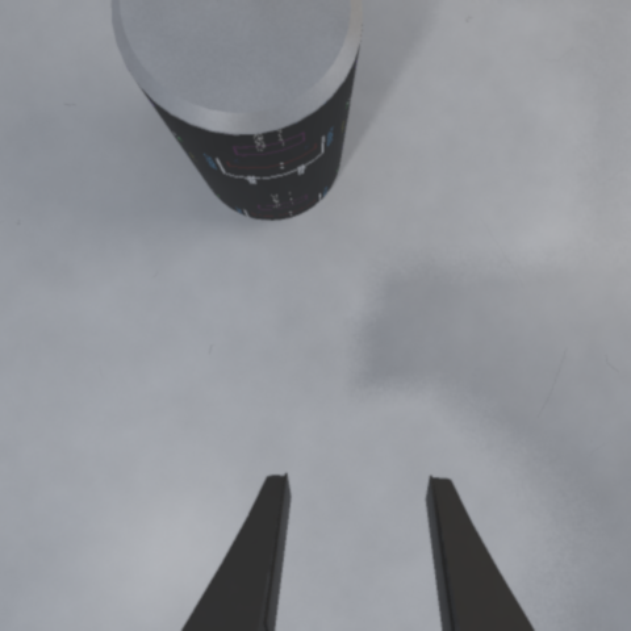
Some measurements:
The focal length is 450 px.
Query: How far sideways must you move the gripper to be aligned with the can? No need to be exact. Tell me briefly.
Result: Probably 34 millimetres to the left.
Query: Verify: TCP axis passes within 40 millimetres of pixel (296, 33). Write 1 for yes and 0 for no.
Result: 0
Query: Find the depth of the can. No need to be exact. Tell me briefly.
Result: The camera is 129 millimetres from the can.
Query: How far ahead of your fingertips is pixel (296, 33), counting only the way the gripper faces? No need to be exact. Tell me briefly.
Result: About 82 millimetres, forward only.
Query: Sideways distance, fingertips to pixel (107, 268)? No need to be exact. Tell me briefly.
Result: Around 129 millimetres to the left.
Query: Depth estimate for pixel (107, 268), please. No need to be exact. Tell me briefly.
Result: Close to 232 millimetres.
